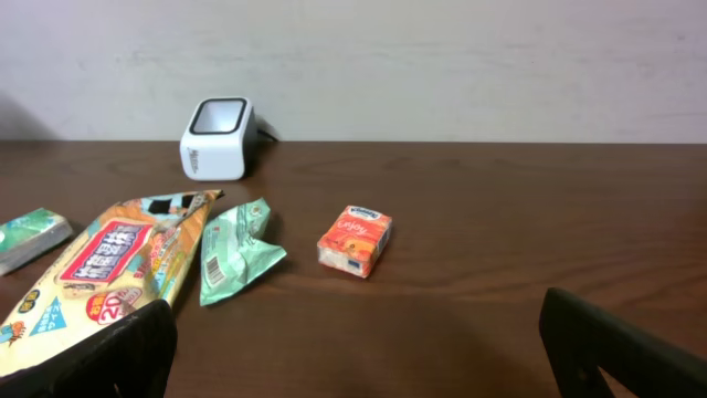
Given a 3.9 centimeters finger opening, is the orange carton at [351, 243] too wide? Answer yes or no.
Yes
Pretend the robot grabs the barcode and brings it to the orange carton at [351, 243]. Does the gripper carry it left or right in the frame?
Right
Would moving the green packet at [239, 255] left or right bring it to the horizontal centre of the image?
Right
